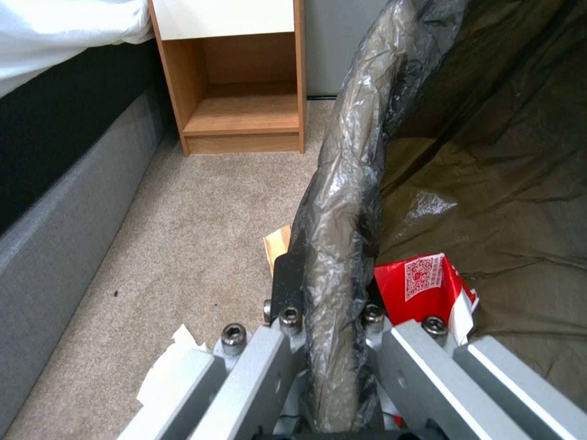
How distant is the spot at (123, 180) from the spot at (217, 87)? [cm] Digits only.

41.3

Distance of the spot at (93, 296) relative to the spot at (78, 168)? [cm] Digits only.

19.7

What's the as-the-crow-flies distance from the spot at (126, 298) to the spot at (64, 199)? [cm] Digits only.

18.1

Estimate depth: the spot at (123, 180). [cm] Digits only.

73.3

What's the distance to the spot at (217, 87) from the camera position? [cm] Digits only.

100.8

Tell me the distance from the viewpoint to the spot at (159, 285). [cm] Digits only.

61.0

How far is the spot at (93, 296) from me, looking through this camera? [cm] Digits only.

60.5

